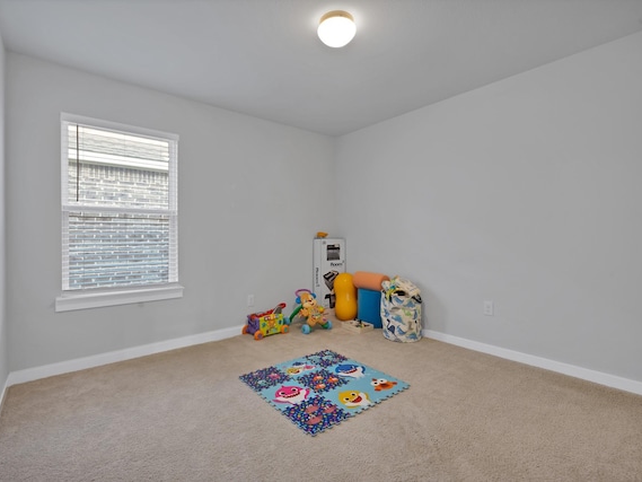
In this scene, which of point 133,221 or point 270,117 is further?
point 270,117

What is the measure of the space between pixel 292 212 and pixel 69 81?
2503mm

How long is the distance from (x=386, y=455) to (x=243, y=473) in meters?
0.72

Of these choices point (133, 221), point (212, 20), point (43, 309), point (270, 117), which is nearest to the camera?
point (212, 20)

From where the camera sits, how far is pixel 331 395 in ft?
7.57

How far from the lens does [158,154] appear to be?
10.4 feet

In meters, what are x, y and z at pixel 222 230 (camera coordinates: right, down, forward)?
(-1.08, -0.11, 3.57)

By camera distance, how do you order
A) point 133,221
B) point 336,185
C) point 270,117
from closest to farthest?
point 133,221
point 270,117
point 336,185

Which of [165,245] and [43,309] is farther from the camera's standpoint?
[165,245]

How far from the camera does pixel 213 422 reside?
197 cm

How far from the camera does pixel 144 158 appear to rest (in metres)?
3.09

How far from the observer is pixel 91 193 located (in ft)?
9.19

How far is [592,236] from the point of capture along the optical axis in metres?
2.57

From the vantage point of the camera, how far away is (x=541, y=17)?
2.16 meters

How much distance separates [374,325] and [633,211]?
252 cm

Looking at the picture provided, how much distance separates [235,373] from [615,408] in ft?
8.66

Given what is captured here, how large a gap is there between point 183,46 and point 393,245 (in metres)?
2.89

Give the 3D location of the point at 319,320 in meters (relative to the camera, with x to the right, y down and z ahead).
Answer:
(-0.02, 0.92, 3.84)

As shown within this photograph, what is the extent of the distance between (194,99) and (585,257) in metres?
3.75

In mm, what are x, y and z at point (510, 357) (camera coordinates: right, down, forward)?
(1686, 1038, 2998)

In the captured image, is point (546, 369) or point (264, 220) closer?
point (546, 369)

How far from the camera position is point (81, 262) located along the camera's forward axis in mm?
2745

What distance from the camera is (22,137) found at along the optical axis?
247 cm
